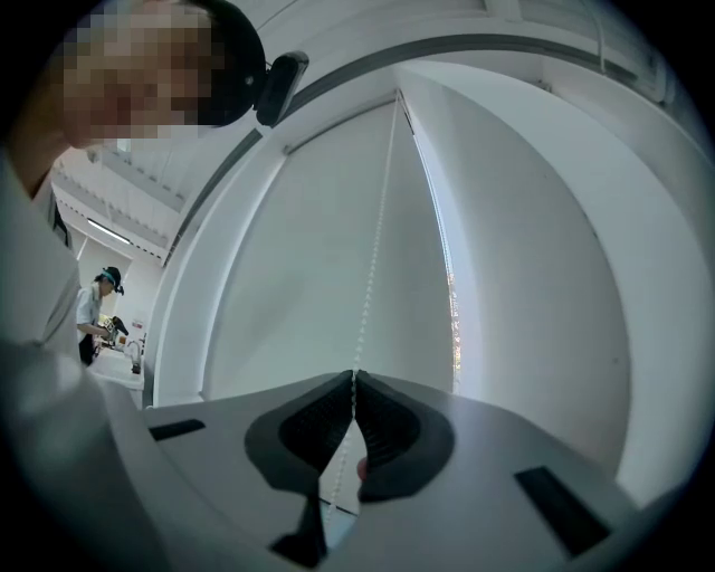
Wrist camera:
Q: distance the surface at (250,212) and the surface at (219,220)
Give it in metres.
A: About 0.167 m.
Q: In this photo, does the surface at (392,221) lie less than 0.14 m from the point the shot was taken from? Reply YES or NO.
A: NO.
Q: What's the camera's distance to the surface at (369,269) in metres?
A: About 0.292 m.
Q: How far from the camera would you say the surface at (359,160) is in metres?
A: About 0.456 m.
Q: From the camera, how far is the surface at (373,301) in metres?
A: About 0.267 m.
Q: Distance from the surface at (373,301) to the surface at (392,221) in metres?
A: About 0.160 m.
